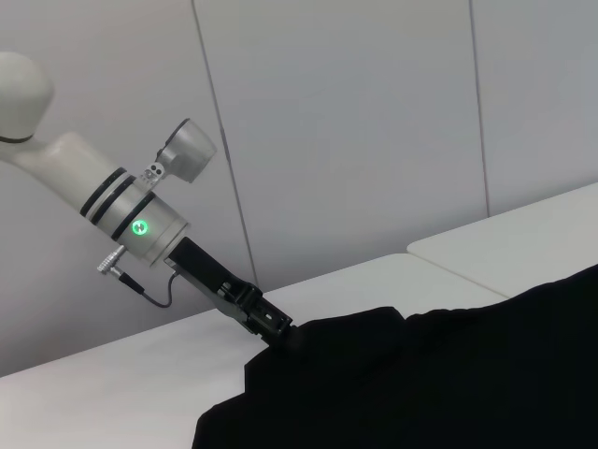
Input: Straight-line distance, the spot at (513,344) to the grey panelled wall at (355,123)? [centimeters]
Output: 41.4
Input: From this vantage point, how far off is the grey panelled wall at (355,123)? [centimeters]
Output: 82.8
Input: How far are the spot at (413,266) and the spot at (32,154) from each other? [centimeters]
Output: 49.3
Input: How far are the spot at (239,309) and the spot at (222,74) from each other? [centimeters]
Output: 35.3
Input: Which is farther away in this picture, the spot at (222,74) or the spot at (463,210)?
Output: spot at (463,210)
